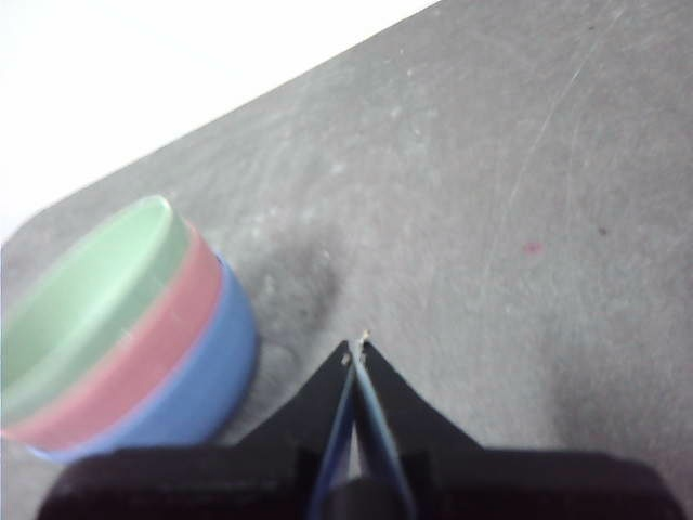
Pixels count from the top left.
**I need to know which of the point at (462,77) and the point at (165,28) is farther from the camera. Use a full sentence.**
Of the point at (462,77) and the point at (165,28), the one sitting further away is the point at (165,28).

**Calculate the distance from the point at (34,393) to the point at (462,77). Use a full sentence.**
A straight line from the point at (34,393) to the point at (462,77) would be 44.0 cm long.

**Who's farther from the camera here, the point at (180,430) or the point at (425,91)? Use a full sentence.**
Checking the point at (180,430) against the point at (425,91), the farther from the camera turns out to be the point at (425,91).

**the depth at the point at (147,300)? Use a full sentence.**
The distance between the lens and the point at (147,300) is 23.7 cm.

